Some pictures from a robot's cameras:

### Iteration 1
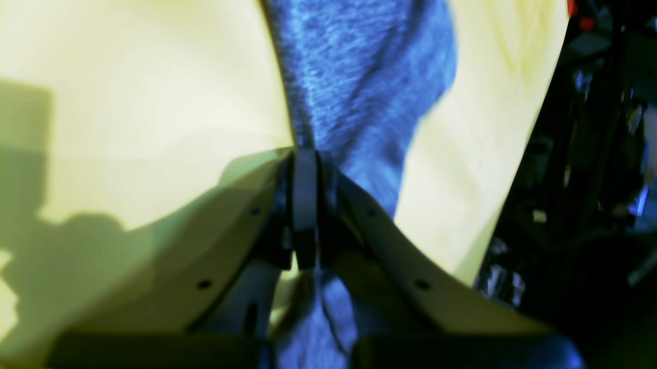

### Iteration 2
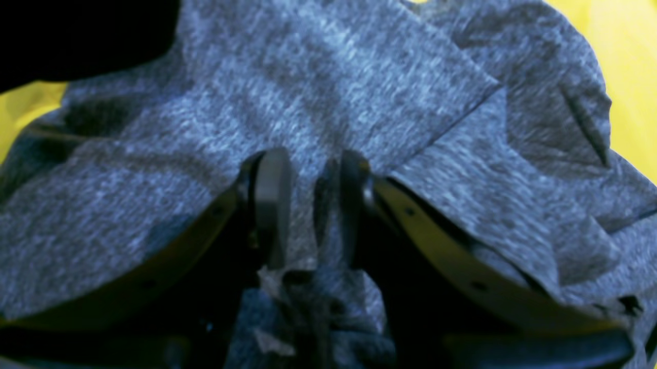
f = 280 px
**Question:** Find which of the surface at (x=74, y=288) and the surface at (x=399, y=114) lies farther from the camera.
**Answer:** The surface at (x=399, y=114)

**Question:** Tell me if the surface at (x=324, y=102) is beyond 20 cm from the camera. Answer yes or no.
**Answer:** No

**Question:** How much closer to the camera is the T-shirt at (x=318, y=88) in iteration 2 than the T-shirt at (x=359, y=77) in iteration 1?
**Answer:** 3 cm

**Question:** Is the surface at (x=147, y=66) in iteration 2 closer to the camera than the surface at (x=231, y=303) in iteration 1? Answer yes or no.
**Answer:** No

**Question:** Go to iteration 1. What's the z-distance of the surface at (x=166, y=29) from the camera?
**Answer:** 10 cm

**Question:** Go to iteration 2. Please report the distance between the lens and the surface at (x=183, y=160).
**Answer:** 10 cm

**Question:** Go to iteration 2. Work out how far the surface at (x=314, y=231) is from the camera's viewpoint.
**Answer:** 11 cm

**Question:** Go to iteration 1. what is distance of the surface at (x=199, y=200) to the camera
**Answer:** 11 cm

